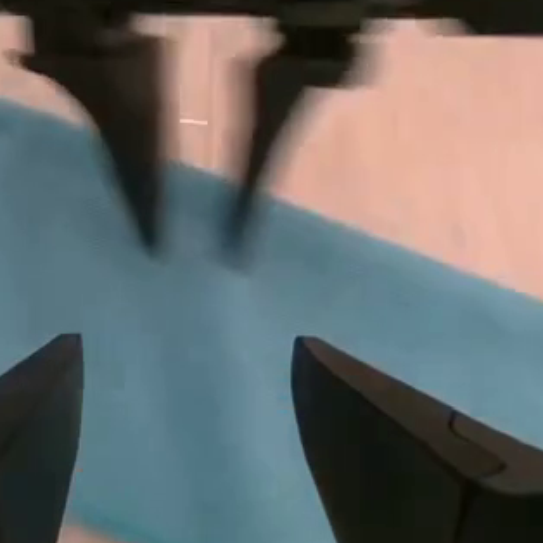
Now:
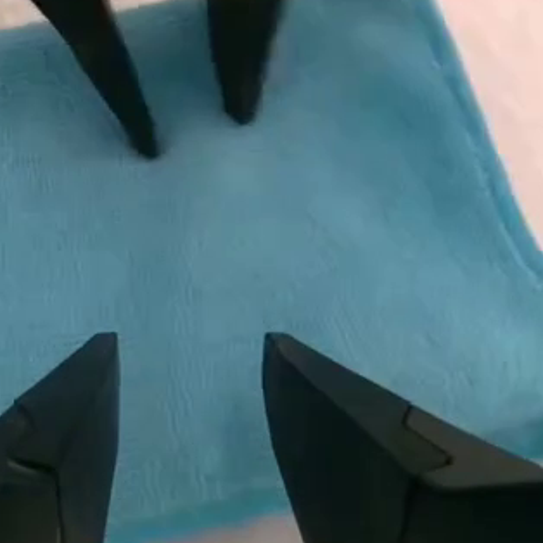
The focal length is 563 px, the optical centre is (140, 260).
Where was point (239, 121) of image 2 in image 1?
moved
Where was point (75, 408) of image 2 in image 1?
on the gripper
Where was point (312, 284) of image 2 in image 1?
out of view
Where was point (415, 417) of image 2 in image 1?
on the gripper
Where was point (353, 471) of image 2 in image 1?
on the gripper
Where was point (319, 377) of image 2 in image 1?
on the gripper
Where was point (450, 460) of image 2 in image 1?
on the gripper
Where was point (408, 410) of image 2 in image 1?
on the gripper
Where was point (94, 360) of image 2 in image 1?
on the gripper
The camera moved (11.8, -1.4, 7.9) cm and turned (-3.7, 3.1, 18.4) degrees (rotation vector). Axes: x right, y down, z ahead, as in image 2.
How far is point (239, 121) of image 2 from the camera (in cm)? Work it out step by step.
Match in image 1: it moved, so can't triangulate
Depth ~ 16.5 cm
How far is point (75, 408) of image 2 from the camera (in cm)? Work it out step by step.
Match in image 1: it moves with the camera, so can't triangulate
Depth ~ 7.3 cm
